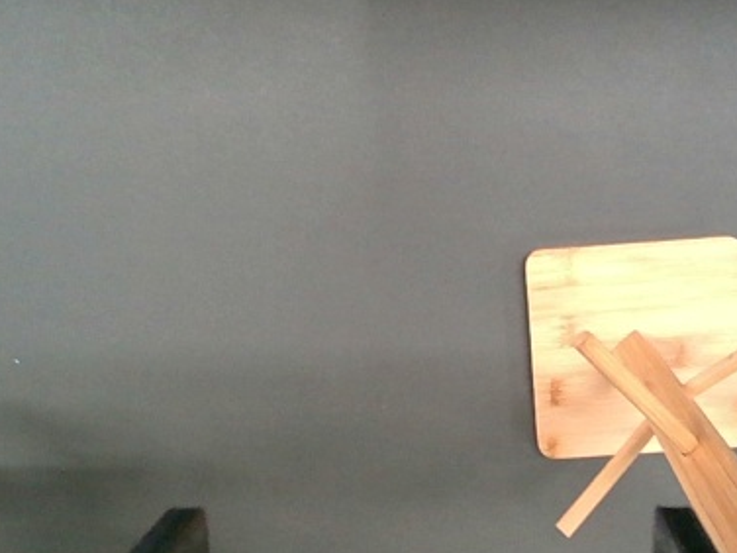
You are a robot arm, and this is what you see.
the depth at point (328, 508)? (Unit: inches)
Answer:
24.2 in
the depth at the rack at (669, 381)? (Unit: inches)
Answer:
17.0 in
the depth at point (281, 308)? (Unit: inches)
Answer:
23.4 in
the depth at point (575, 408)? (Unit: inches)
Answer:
22.0 in
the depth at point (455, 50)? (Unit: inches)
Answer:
21.5 in
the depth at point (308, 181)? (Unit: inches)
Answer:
22.7 in
